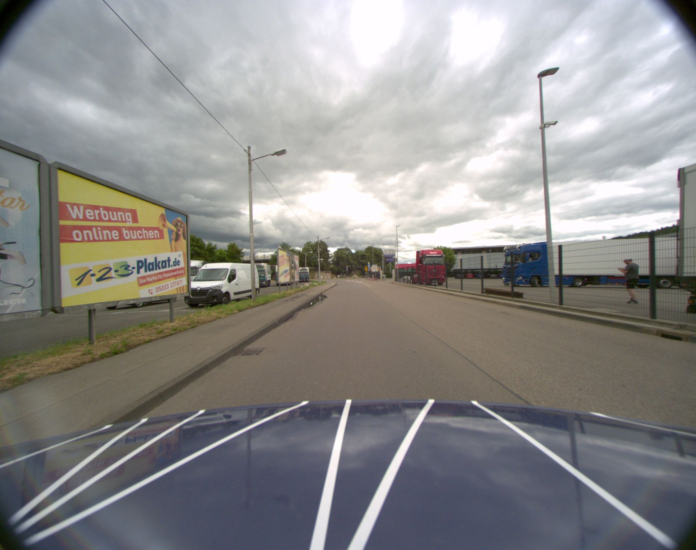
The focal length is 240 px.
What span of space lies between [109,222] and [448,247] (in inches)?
2772

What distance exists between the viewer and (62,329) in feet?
28.3

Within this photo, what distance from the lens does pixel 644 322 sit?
21.5 feet

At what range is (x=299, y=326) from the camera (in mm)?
8353

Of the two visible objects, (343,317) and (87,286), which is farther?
(343,317)

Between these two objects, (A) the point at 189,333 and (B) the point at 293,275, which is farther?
(B) the point at 293,275

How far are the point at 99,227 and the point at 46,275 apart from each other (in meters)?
1.41

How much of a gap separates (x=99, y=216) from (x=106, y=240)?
1.71ft

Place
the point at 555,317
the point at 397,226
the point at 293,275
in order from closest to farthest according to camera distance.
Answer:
the point at 555,317, the point at 293,275, the point at 397,226

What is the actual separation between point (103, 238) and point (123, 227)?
603 mm

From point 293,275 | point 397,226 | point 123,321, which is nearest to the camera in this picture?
point 123,321

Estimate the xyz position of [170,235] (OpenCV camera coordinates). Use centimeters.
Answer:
(-539, -128, 736)

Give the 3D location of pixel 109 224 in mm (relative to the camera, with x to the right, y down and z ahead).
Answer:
(-5362, -1181, 5471)

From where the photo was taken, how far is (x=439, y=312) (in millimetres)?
10051

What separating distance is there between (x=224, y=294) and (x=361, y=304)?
24.0ft

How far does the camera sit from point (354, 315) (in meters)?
10.1

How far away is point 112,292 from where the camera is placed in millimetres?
5529

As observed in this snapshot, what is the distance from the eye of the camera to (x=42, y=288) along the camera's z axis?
4.20m

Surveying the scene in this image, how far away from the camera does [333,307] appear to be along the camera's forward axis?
12.9m

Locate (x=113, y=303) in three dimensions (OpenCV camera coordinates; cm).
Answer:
(-535, 58, 554)

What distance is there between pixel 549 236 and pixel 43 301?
557 inches

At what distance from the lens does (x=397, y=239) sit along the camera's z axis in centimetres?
4018
